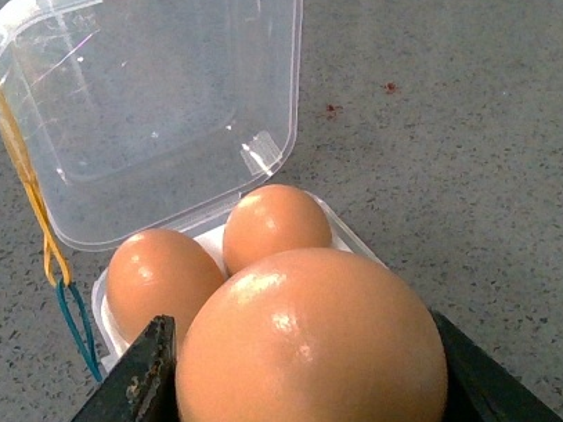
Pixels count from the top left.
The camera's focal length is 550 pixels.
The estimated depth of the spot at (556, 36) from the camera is 40.8cm.
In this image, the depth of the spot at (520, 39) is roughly 40.7cm.
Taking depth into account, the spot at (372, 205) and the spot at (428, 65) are 14.9cm apart.
